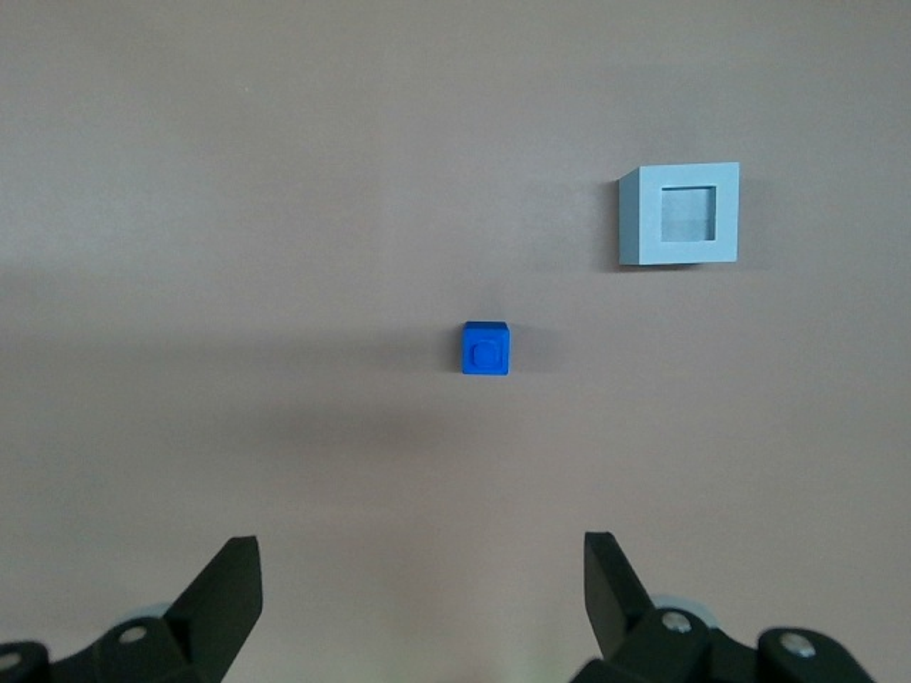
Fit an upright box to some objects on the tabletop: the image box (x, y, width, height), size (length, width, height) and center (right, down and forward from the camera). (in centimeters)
- blue cube: [619, 162, 121, 103], [9.9, 8.9, 8.1], [21.4, -12.3, 54.1] cm
- blue cube: [463, 322, 47, 54], [4.8, 4.2, 8.1], [3.1, 0.4, 56.8] cm

